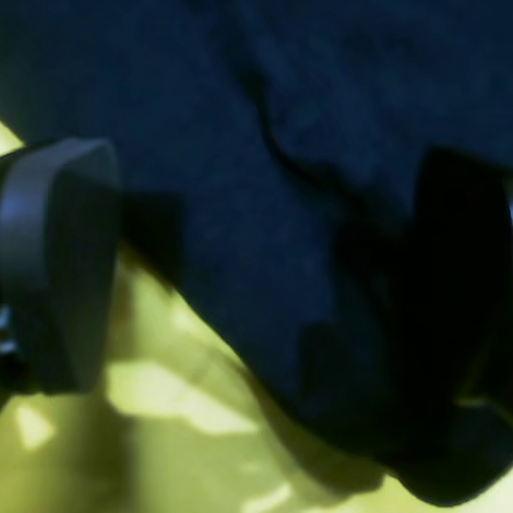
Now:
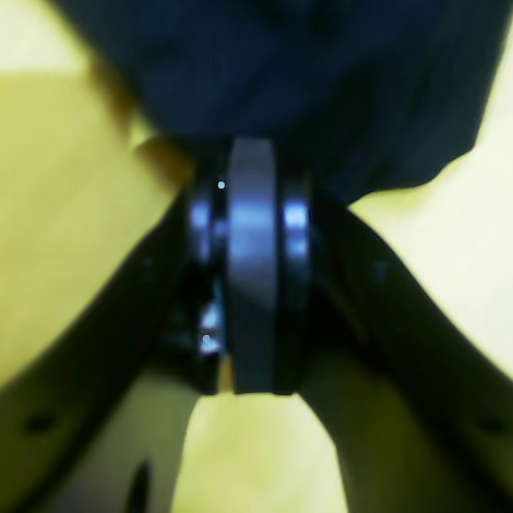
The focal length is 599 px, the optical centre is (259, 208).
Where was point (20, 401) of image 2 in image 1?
on the gripper
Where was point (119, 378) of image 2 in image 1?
on the gripper
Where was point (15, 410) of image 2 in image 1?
on the gripper
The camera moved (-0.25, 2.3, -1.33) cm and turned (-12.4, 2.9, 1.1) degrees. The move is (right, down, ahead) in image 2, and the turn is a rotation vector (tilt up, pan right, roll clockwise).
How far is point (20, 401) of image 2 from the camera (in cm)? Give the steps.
In image 1: it moves with the camera, so can't triangulate
Depth ≈ 6.2 cm
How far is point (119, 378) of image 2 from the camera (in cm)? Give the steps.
In image 1: it moves with the camera, so can't triangulate
Depth ≈ 6.6 cm
